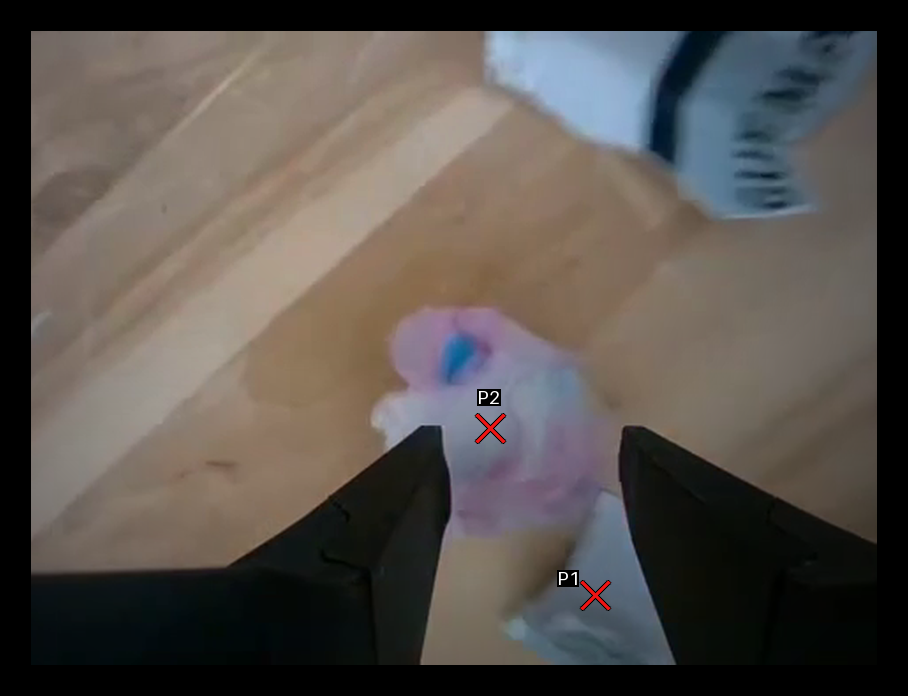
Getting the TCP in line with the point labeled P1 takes 0.021 m to the right and 0.064 m down.
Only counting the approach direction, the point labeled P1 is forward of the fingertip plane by 0.032 m.
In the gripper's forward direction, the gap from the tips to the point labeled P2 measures 0.011 m.
